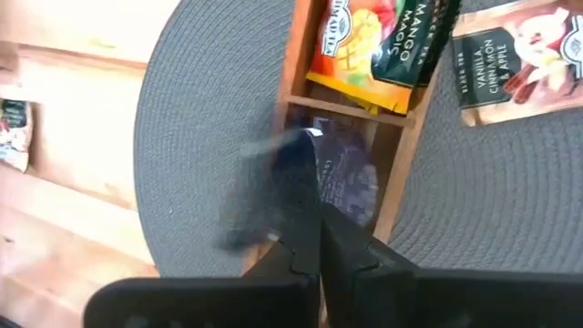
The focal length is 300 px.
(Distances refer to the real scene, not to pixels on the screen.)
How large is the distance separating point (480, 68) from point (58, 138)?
37.6 centimetres

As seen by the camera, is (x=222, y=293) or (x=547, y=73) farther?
(x=547, y=73)

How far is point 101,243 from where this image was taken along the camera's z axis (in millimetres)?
299

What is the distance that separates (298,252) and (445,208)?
0.16 m

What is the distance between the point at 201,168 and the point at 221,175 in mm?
20

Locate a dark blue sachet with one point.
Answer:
(346, 183)

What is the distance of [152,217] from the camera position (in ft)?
0.89

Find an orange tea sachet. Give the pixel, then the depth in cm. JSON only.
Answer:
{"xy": [364, 46], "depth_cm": 14.3}

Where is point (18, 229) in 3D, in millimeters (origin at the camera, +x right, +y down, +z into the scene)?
(-315, 74, 341)

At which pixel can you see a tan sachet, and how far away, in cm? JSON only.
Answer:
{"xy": [519, 58], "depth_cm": 16.2}

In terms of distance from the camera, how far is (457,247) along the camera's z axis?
0.623 ft

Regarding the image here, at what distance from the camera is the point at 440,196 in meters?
0.19

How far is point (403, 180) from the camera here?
0.15 meters

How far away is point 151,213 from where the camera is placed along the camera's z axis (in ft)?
0.89

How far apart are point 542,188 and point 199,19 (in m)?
0.26

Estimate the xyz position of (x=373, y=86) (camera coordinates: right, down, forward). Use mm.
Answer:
(40, -38, 140)

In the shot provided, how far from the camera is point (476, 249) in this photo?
186 millimetres

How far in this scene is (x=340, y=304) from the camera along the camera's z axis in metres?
0.07

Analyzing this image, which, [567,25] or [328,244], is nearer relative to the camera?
[328,244]
